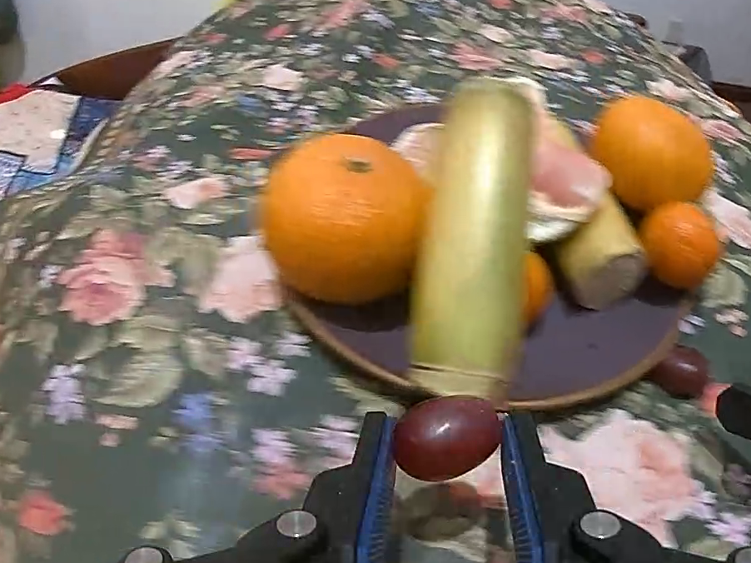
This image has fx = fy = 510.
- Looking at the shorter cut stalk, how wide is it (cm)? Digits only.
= 3.5
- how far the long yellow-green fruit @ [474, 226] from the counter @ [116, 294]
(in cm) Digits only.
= 15.4
